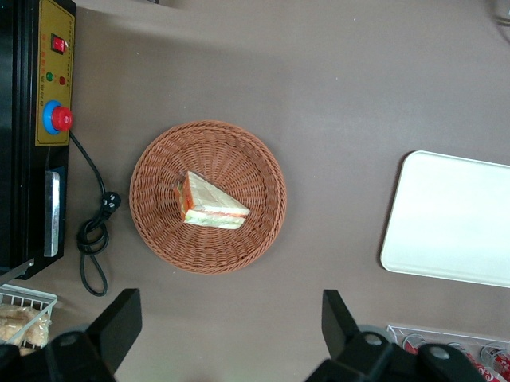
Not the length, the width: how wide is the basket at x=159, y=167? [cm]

29.1 cm

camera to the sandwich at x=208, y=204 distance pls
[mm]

525 mm

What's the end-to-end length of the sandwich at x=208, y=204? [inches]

5.5 in

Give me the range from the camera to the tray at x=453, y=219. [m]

0.662 m

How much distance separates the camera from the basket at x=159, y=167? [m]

0.600 m

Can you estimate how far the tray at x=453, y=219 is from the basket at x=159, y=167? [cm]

62.5 cm

